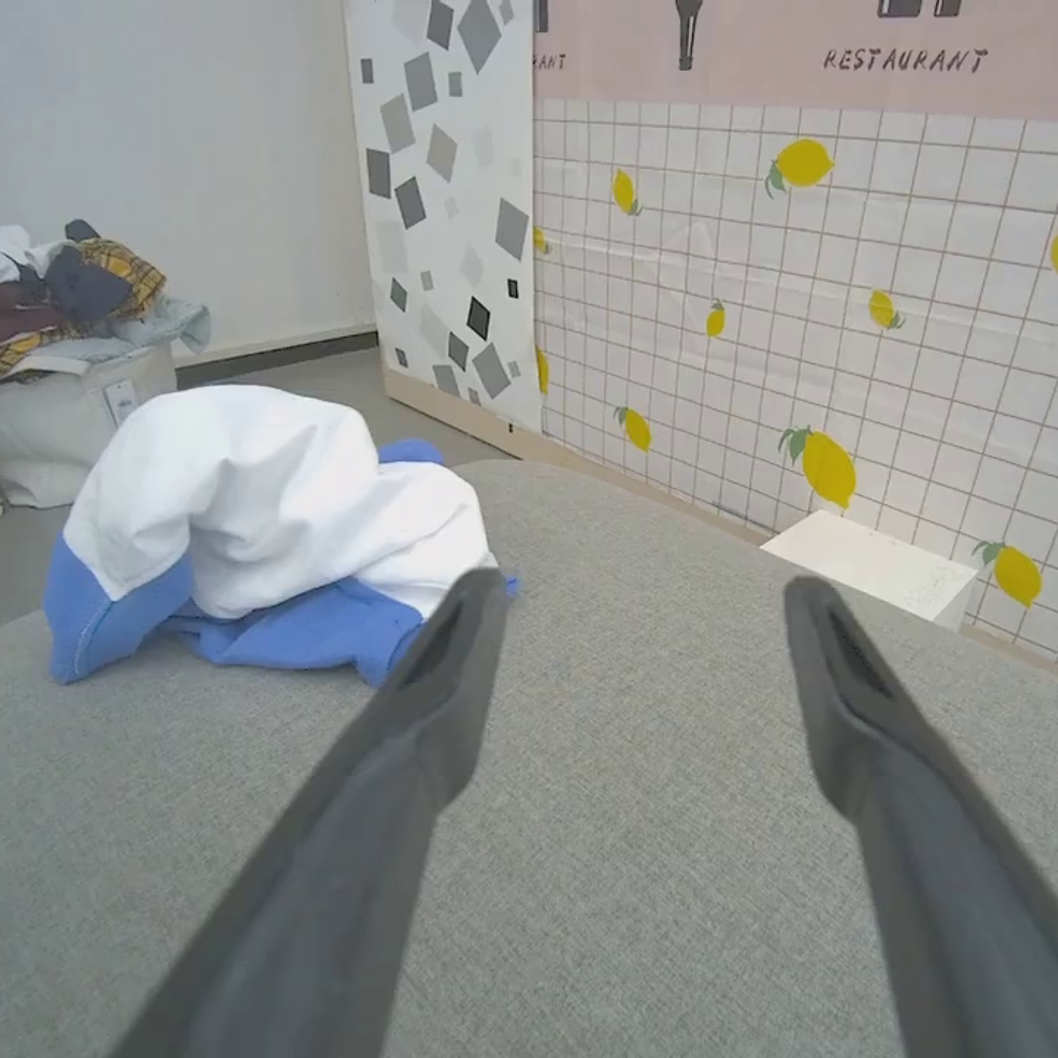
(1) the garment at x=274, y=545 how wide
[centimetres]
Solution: Approximately 12.9 centimetres.
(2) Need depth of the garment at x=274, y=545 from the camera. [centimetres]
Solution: That's 32.9 centimetres.
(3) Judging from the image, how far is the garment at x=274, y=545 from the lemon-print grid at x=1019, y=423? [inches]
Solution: Just about 30.4 inches.
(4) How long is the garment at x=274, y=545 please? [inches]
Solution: Best guess, 7.8 inches.
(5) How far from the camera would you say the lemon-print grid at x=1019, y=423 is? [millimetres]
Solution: I'd estimate 798 millimetres.
